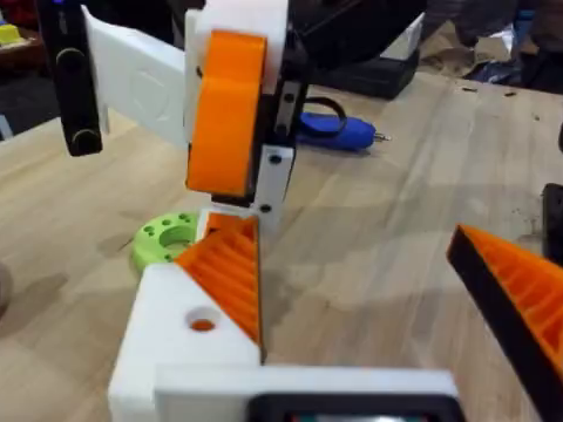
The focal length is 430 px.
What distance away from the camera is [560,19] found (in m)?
1.74

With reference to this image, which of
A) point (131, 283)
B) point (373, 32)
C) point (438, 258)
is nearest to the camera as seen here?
point (373, 32)

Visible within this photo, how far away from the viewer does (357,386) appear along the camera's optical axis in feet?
0.33

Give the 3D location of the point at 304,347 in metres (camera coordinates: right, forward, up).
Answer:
(0.018, 0.344, -0.110)

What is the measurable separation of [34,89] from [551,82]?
337.5cm

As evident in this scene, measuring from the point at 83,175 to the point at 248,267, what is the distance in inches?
17.75

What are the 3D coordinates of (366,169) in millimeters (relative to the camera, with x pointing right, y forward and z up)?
(114, 583, 56)

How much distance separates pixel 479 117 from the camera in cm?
74.3

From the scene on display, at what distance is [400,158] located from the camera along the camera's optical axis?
23.97 inches

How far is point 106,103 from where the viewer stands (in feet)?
0.97

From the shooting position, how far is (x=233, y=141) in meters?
0.15

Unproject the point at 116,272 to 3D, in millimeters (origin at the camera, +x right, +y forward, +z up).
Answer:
(-158, 399, -59)

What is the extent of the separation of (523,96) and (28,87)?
353.5 centimetres

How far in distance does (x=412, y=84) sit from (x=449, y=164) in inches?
12.76

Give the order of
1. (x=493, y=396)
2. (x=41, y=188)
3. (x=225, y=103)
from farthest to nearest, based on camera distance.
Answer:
(x=41, y=188) → (x=493, y=396) → (x=225, y=103)

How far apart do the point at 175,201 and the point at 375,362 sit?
0.29m

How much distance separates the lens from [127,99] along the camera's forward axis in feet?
0.92

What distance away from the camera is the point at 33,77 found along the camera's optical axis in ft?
11.31

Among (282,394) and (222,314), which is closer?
(282,394)

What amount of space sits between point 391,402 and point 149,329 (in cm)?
6.9

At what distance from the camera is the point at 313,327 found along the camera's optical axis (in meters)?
0.36

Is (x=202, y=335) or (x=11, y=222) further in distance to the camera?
(x=11, y=222)

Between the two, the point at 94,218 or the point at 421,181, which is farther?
the point at 421,181
